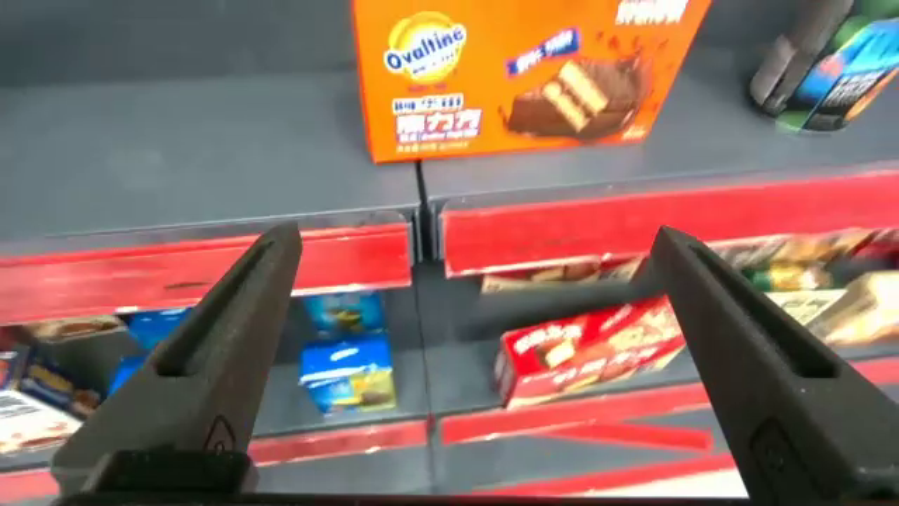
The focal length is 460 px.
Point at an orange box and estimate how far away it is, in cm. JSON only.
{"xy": [495, 76], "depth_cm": 25.1}
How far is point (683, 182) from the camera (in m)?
0.279
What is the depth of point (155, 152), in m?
0.295
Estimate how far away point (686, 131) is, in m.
0.303
